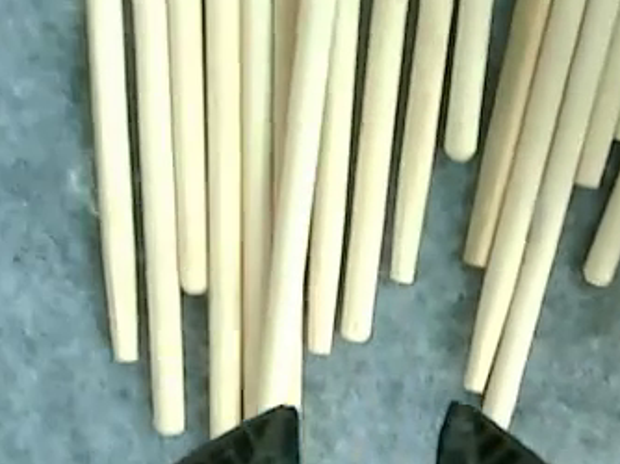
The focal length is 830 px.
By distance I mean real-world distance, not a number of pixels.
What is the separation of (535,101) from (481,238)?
26 mm

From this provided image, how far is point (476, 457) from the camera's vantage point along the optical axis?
10.9 centimetres

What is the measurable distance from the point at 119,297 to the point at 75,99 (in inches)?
1.41

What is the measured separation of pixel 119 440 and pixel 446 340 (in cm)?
6.6

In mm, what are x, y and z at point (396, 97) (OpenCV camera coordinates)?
(15, -24, 149)

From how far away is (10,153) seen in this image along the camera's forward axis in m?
0.151

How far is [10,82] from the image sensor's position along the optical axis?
5.86 inches

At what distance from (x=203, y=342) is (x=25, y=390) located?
0.114 feet

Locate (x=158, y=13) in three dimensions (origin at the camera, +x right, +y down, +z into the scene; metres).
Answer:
(-0.025, -0.036, 0.144)

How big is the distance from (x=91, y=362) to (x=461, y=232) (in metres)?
0.074

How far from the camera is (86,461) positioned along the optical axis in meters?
0.163

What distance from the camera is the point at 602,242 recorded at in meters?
0.152

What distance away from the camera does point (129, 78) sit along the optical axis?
0.149 meters

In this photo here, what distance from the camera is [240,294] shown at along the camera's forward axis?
15.4cm

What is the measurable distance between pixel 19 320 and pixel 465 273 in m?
0.083

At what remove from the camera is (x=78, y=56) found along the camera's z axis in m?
0.148

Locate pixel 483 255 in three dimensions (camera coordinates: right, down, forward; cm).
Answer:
(3.2, 0.4, 15.1)

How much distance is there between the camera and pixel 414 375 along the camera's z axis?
0.525 ft
